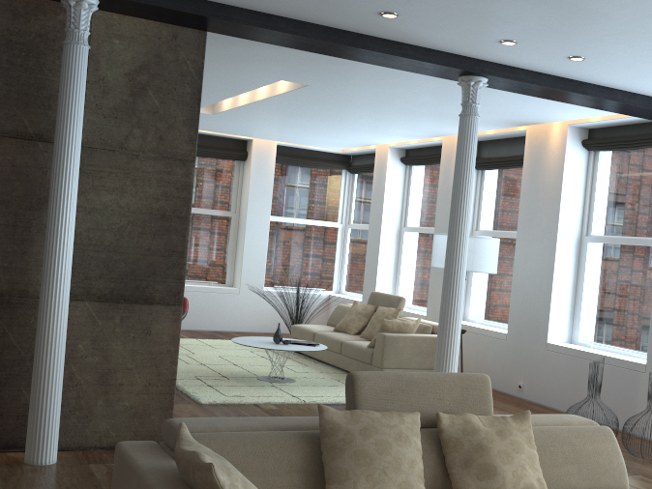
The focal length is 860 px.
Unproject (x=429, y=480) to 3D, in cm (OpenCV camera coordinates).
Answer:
(48, 108, 389)

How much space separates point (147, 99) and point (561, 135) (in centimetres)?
499

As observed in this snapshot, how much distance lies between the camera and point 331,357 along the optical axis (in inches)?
410

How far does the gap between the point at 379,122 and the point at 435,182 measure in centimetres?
215

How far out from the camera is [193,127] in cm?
595

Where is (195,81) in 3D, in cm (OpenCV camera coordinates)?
(-89, -112, 594)

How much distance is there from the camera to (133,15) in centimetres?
568

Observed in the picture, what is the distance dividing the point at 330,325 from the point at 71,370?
20.6ft

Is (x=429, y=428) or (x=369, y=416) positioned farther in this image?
(x=429, y=428)

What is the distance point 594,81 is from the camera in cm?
679

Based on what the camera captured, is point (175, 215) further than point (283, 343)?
No

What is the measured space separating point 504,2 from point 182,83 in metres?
2.25

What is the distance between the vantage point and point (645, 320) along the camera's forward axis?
27.2 feet

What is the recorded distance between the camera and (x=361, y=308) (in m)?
10.9

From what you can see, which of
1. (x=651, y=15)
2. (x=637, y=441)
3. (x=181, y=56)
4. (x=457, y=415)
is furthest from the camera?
(x=637, y=441)

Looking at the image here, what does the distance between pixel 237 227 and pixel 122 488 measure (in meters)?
10.2

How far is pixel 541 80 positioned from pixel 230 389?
408 centimetres

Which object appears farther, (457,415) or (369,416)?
(457,415)

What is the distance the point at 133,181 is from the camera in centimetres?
579

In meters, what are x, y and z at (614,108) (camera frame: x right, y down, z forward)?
(2.47, -1.16, 7.31)

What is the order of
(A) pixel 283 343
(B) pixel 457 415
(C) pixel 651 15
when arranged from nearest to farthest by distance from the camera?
1. (B) pixel 457 415
2. (C) pixel 651 15
3. (A) pixel 283 343

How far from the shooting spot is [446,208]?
36.2ft

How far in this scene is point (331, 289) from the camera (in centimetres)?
1434
